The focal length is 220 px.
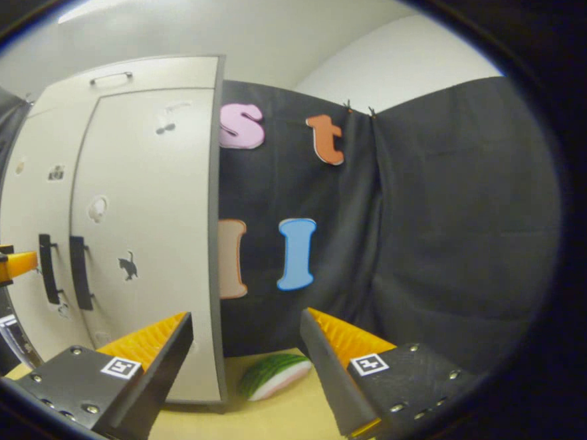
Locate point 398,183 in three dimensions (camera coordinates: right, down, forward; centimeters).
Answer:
(46.6, -17.8, 84.2)

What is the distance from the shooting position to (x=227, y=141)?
2.205 ft

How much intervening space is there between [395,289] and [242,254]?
624 mm

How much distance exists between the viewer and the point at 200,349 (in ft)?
0.934

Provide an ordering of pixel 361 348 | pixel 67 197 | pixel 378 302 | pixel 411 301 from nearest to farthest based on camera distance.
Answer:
pixel 361 348 < pixel 67 197 < pixel 411 301 < pixel 378 302

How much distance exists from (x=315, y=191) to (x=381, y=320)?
0.677 m

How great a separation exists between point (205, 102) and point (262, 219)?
0.475 m

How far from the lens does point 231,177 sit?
67.6 cm

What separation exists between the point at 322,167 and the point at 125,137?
2.320 feet

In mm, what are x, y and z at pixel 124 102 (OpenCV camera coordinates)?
(-305, -272, 254)

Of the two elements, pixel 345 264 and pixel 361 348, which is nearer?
pixel 361 348

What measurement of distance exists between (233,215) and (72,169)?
0.511 metres

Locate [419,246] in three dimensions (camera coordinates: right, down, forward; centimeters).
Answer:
(49.6, 10.9, 71.8)

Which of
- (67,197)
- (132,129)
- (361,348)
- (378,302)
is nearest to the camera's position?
(361,348)

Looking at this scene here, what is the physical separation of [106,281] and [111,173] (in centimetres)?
20.2

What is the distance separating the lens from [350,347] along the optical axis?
94 mm

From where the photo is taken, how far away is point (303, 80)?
1.922m

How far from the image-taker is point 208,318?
0.297m

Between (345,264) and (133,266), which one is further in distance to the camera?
(345,264)

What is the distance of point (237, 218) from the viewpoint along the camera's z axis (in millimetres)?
682

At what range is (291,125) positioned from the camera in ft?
2.655

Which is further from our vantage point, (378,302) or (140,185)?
(378,302)

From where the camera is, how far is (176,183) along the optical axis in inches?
11.44
